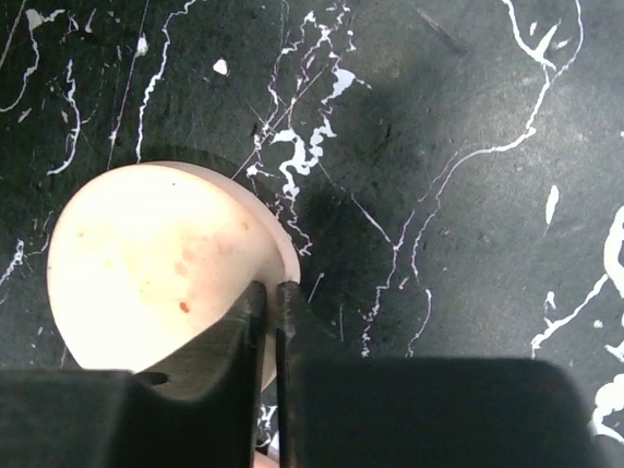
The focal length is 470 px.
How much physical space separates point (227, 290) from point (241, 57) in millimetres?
71

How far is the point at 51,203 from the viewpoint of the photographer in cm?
16.6

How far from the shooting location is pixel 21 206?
0.554ft

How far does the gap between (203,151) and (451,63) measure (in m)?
0.077

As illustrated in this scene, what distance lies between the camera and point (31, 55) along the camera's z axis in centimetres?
15.3

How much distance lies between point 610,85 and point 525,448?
4.78 inches

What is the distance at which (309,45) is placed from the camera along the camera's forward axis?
0.134 m

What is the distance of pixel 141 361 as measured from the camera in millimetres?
159

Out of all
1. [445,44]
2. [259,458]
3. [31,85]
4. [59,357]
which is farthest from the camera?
[59,357]

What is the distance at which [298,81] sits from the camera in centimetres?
13.7

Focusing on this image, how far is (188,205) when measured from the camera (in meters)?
0.144

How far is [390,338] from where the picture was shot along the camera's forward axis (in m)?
0.152

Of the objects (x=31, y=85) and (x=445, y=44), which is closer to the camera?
(x=445, y=44)

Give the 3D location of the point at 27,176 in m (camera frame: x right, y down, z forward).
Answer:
(-0.102, -0.021, 0.165)

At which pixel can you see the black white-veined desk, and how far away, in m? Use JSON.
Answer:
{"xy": [507, 243], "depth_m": 0.137}

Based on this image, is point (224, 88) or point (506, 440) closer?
point (506, 440)

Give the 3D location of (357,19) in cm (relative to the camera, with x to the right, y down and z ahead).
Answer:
(1.2, -5.9, 13.0)

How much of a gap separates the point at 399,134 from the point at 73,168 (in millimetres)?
110
